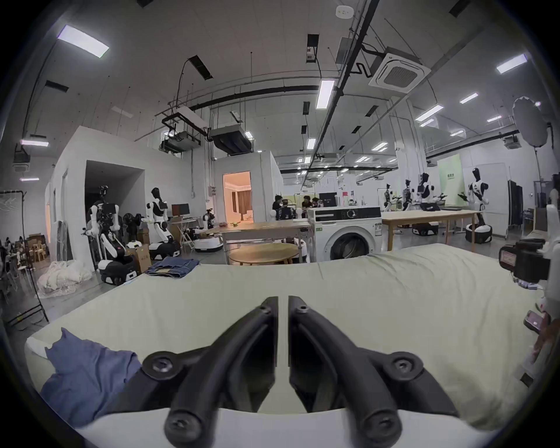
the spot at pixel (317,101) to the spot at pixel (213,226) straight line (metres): 4.02
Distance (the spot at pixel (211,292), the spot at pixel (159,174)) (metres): 5.37
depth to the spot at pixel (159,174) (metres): 4.20
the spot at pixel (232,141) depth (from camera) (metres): 4.91
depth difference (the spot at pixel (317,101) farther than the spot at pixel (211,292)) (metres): 2.81
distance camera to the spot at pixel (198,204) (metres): 5.61
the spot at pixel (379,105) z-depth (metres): 5.30
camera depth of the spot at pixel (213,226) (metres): 3.66
